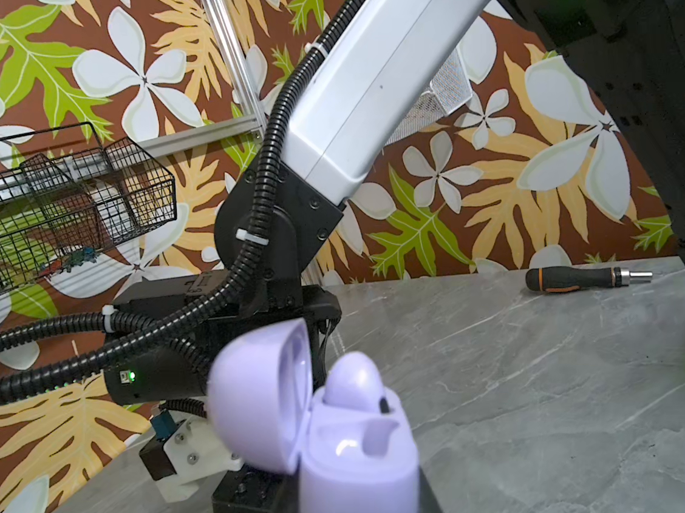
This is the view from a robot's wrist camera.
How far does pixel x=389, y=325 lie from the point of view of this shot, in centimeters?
68.5 cm
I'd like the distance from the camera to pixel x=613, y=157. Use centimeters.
60.7 cm
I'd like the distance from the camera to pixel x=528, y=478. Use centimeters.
35.2 cm
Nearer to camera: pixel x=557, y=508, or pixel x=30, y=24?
pixel x=557, y=508
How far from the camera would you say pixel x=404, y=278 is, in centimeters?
91.4 cm
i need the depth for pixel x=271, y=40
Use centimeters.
86.0 cm
